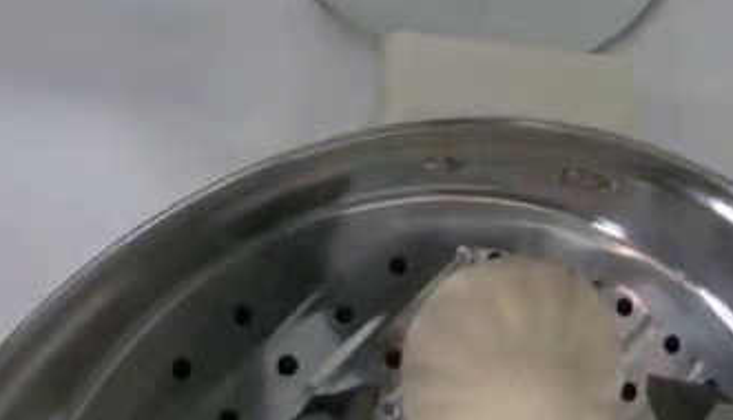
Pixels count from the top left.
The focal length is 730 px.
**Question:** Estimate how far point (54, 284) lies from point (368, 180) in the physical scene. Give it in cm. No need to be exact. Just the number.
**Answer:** 24

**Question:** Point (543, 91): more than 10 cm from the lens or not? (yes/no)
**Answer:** Yes

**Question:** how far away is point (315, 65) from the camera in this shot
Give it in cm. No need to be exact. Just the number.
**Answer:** 43

